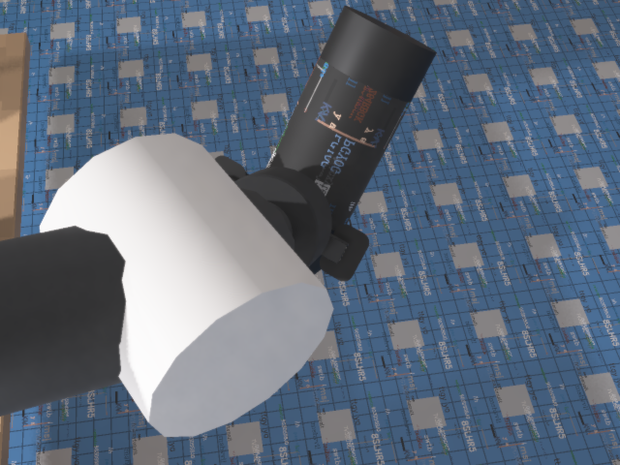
which is deeper the point at [424, 87] or the point at [64, 260]
Answer:
point at [424, 87]
Who is nearer to the camera, the point at [429, 61] or the point at [100, 218]?
Answer:
point at [100, 218]
Depth-wise, which is further back, the point at [319, 301] or the point at [335, 215]?
Answer:
point at [335, 215]
I want to know how far the point at [405, 357] is from the camera. Give it in inches. Just the number.
Answer:
67.7
What is the Euclidean distance between the point at [319, 301] and the point at [335, 215] (inches)? Just the number.
Answer:
8.9
How far is the point at [405, 357] located from the point at [424, 87] (inches)? Just the number.
Answer:
30.9
